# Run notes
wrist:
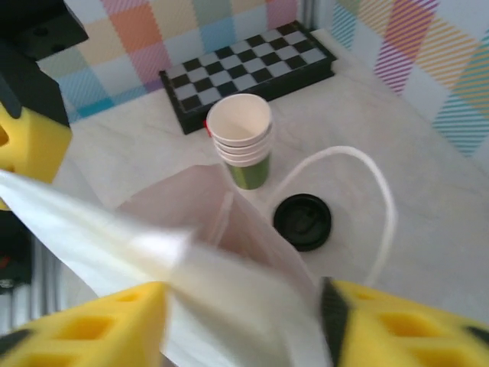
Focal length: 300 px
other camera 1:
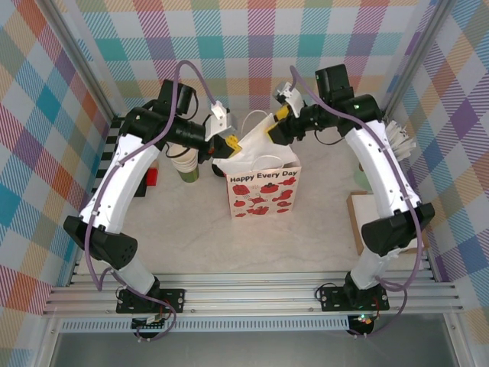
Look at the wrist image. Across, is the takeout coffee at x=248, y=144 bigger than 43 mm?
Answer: Yes.
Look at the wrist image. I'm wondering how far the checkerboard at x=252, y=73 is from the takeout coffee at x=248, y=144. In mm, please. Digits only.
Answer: 303
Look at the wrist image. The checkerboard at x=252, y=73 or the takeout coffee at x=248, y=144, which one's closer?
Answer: takeout coffee
